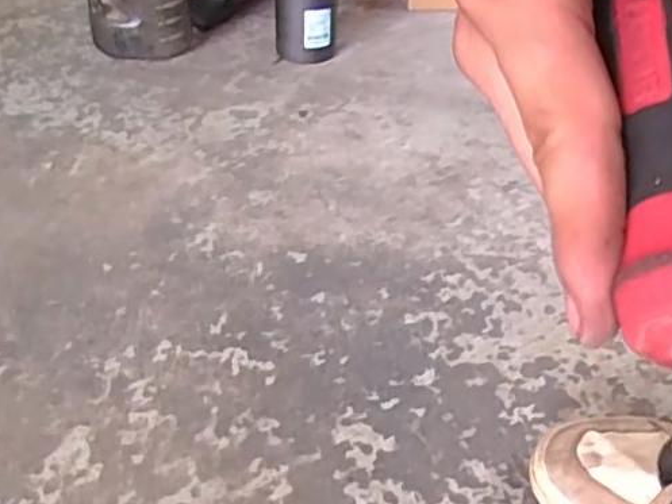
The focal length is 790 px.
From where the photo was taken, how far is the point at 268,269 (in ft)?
2.44

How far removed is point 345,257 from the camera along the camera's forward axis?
0.76 metres

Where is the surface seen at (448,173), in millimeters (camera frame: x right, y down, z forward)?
(131, -91, 911)

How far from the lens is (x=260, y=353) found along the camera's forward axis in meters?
0.65

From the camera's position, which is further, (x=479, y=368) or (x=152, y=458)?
(x=479, y=368)

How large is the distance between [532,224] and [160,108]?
19.04 inches

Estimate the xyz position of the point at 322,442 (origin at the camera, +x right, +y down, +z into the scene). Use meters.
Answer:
(-0.009, 0.138, 0.581)

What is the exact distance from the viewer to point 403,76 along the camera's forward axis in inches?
44.56

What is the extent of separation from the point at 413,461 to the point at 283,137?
0.51m

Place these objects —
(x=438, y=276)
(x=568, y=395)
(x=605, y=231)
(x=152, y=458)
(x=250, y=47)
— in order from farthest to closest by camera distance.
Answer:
1. (x=250, y=47)
2. (x=438, y=276)
3. (x=568, y=395)
4. (x=152, y=458)
5. (x=605, y=231)

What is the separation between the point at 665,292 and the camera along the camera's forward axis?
13.8 centimetres

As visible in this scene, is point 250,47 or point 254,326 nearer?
point 254,326

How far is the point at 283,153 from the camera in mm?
929

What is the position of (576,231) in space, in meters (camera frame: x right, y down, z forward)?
(0.047, -0.004, 0.152)

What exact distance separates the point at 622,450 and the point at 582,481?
35 millimetres

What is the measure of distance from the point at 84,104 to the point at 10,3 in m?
0.36

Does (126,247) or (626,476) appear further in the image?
(126,247)

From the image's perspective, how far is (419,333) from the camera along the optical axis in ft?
2.23

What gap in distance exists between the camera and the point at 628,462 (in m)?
0.50

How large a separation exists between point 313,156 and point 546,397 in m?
0.43

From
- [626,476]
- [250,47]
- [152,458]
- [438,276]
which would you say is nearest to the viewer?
[626,476]

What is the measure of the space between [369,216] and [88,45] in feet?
1.81

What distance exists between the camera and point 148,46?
1157 mm
